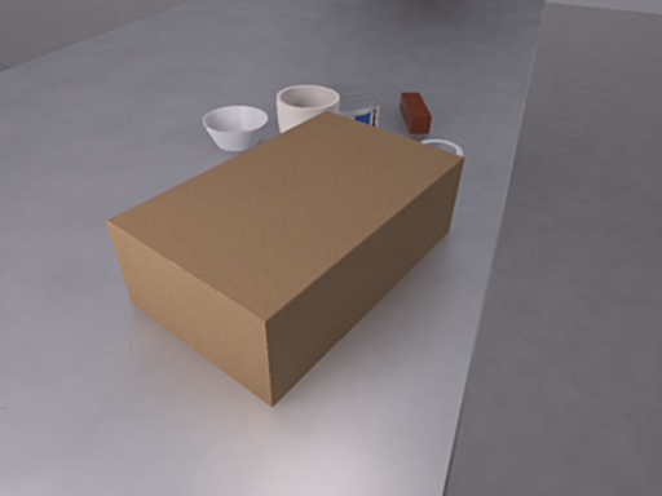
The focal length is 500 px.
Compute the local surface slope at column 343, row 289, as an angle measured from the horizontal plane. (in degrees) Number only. 90
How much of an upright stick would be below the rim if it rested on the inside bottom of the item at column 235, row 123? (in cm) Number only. 2.2
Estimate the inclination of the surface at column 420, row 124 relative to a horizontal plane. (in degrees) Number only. 90
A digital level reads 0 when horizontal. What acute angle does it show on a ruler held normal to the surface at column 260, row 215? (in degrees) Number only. 90
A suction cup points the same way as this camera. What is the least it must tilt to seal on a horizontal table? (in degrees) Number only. 51
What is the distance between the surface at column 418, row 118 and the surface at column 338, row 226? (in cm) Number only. 29.8
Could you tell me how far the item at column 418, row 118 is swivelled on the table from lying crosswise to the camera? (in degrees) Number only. 86
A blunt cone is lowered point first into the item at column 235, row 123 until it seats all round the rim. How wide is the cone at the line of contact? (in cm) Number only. 6.5
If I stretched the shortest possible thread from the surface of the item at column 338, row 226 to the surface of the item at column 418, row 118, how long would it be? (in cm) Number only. 14.1
